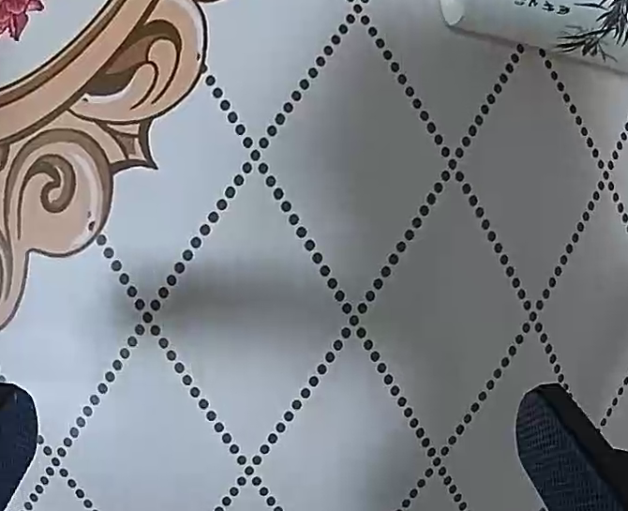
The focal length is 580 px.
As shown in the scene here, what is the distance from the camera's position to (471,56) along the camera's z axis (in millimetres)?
192

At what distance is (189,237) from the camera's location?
0.591 ft

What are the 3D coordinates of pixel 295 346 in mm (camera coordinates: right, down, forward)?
(-6, 30, 187)

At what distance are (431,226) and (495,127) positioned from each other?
43mm

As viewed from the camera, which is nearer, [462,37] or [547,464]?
[547,464]

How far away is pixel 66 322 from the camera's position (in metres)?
0.175

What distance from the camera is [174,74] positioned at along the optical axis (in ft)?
0.580

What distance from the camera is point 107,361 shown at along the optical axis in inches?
7.00

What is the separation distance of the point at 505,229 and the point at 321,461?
0.337 ft

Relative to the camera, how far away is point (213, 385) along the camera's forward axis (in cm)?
18.3

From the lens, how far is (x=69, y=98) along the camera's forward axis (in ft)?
0.563

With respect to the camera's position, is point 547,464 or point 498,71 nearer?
point 547,464

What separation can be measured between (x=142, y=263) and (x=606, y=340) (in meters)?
0.175

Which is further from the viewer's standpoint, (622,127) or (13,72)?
(622,127)

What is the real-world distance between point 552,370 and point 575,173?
0.242 feet

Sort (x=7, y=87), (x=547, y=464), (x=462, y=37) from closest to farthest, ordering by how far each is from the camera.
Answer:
(x=547, y=464) → (x=7, y=87) → (x=462, y=37)

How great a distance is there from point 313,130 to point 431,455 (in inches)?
4.74

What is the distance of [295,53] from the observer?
18.2 cm

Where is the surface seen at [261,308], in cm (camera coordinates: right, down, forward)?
(-1.7, 1.7, 18.5)

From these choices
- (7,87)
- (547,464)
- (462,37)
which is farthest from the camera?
(462,37)

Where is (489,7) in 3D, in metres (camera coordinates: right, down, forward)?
(0.053, -0.072, 0.154)

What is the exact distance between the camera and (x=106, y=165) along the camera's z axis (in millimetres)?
175
